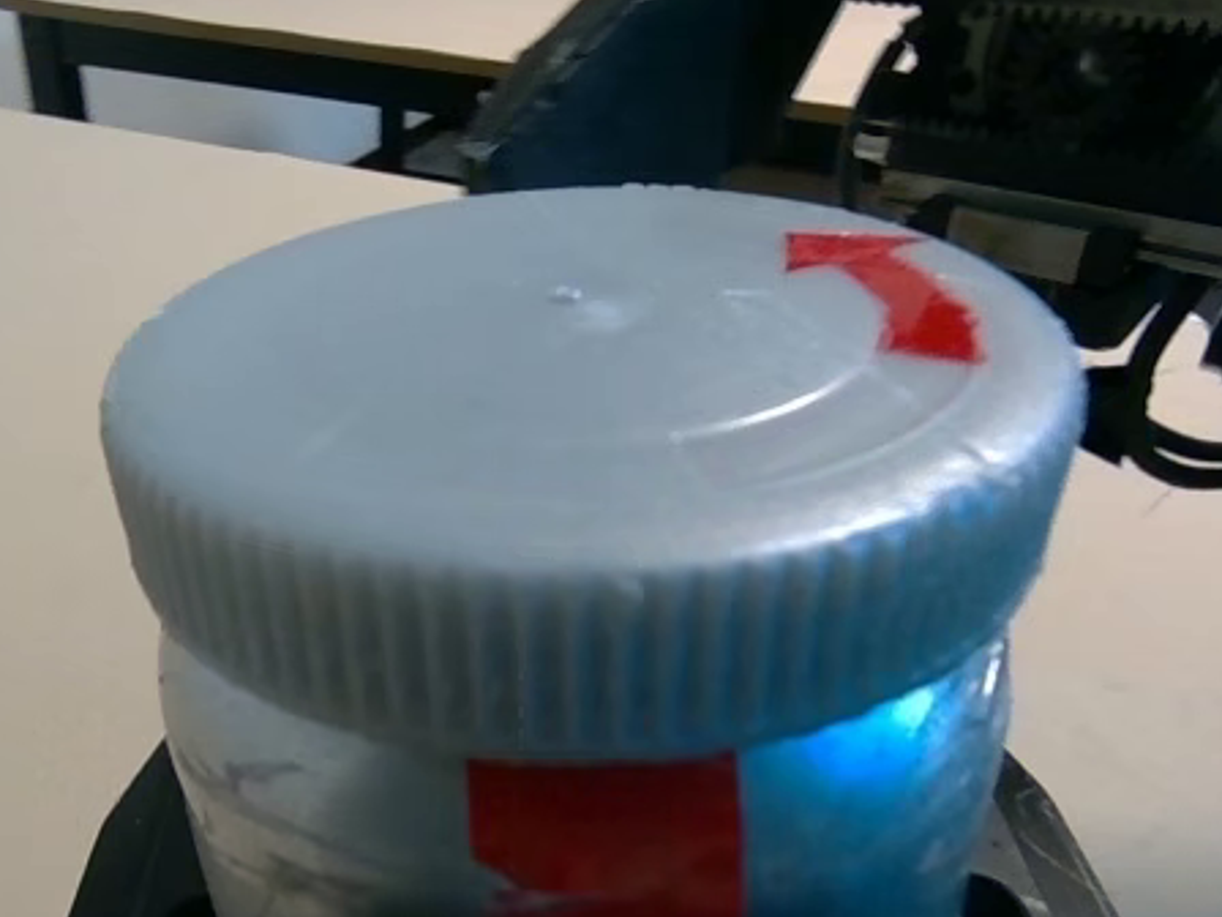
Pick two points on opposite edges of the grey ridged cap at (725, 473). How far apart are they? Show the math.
Actual span ≈ 5.6 cm
Edges: (113, 473), (1065, 473)
Apparent span = 1065 − 113 = 952 px
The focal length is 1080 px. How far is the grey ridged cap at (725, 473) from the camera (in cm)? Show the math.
Depth = focal length × actual span / apparent span = 1080 × 5.6 / 952 = 6.4 cm
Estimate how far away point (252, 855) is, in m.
0.07
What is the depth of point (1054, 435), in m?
0.06
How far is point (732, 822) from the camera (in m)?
0.06
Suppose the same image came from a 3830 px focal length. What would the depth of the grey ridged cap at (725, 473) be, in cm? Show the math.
Depth = focal length × actual span / apparent span = 3830 × 5.6 / 952 = 22.5 cm
